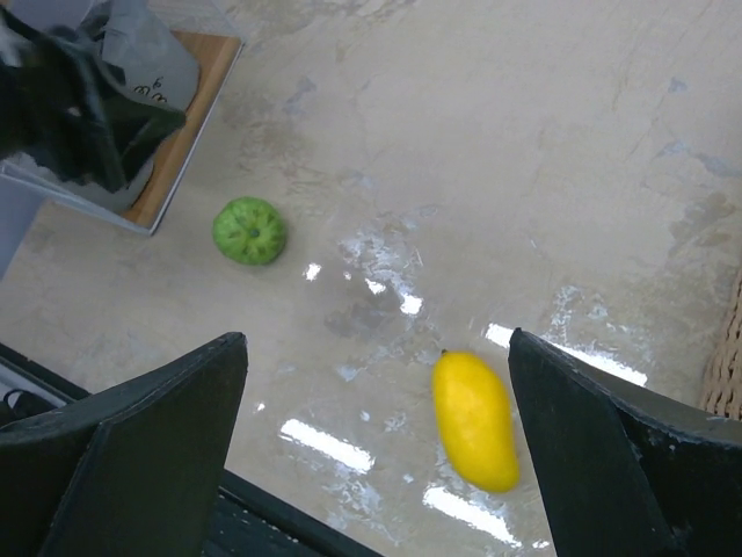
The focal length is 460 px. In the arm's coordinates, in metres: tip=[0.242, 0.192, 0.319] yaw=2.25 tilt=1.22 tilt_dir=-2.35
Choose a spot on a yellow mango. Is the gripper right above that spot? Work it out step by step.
Yellow mango: at (470, 395)
Going straight down, the gripper lands at: (466, 401)
Gap right in the picture ≈ 0.003 m
Gap up in the picture ≈ 0.004 m
Picture right, in the arm's axes = (cos(yaw), sin(yaw)) = (cos(2.25), sin(2.25)) = (-0.628, 0.778)
Picture up, in the arm's axes = (-sin(yaw), cos(yaw)) = (-0.778, -0.628)
Move = gap right · picture right + gap up · picture up = 0.003 · (-0.628, 0.778) + 0.004 · (-0.778, -0.628) = (-0.005, 0.000) m
Goal = tip + move = (0.242, 0.192) + (-0.005, 0.000) = (0.237, 0.192) m
Distance to move = √((-0.005)² + 0.000²) = 0.005 m
Lined up (within 0.02 m)? 0.005 < 0.02, so yes
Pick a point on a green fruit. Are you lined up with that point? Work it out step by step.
Green fruit: at (248, 231)
Going straight down, the gripper lands at: (466, 401)
Gap right in the picture ≈ -0.213 m
Gap up in the picture ≈ 0.173 m
Picture right, in the arm's axes = (cos(yaw), sin(yaw)) = (cos(2.25), sin(2.25)) = (-0.628, 0.778)
Picture up, in the arm's axes = (-sin(yaw), cos(yaw)) = (-0.778, -0.628)
Move = gap right · picture right + gap up · picture up = -0.213 · (-0.628, 0.778) + 0.173 · (-0.778, -0.628) = (-0.001, -0.274) m
Goal = tip + move = (0.242, 0.192) + (-0.001, -0.274) = (0.241, -0.082) m
Distance to move = √((-0.001)² + (-0.274)²) = 0.274 m
Lined up (within 0.02 m)? 0.274 ≥ 0.02, so no
